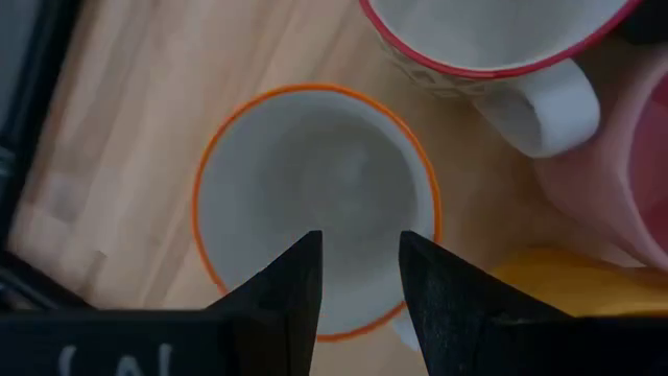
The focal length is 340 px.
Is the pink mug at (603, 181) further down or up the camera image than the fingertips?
up
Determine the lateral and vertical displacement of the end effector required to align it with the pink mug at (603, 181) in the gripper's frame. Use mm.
right: 77 millimetres, up: 21 millimetres
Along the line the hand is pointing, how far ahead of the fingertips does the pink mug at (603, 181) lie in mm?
approx. 7 millimetres
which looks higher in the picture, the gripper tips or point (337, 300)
the gripper tips
